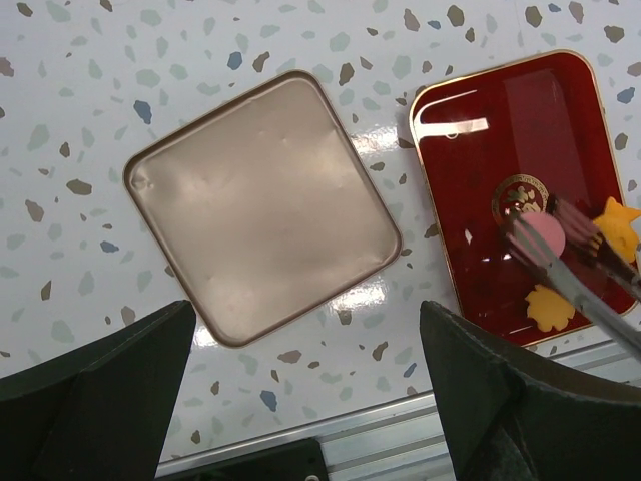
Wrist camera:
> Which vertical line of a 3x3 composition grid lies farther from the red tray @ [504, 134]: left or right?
left
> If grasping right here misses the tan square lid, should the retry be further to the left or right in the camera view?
left
